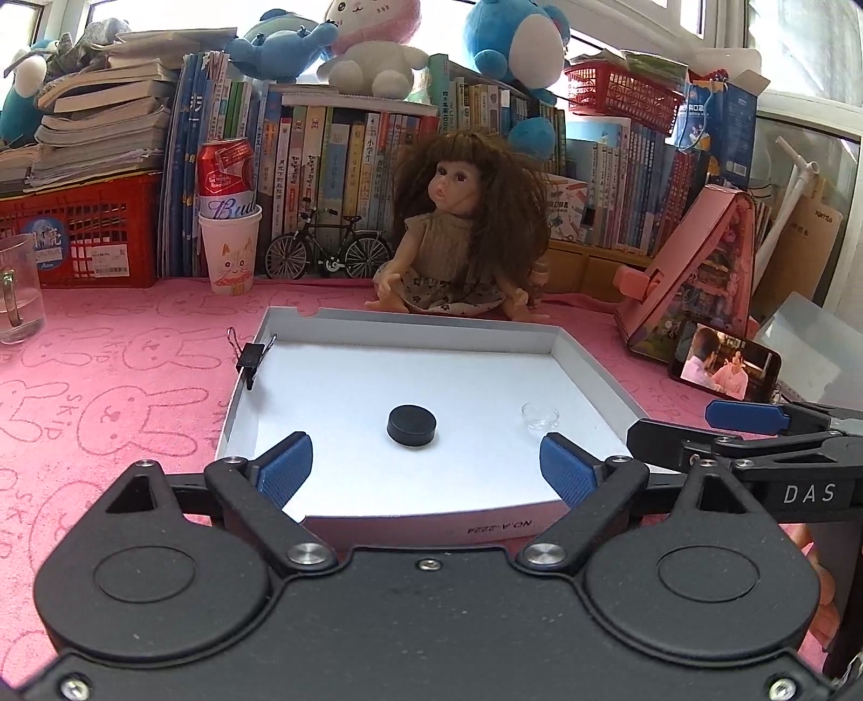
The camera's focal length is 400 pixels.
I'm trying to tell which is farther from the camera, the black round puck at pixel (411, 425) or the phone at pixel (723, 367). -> phone
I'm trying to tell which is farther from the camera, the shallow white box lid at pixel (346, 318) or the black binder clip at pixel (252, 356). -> shallow white box lid
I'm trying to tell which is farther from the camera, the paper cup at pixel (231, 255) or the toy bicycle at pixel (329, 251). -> toy bicycle
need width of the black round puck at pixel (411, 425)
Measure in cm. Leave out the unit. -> 3.3
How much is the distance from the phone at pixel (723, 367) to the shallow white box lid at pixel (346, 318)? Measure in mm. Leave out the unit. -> 455
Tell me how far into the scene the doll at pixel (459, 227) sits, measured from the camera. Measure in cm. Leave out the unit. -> 45.8
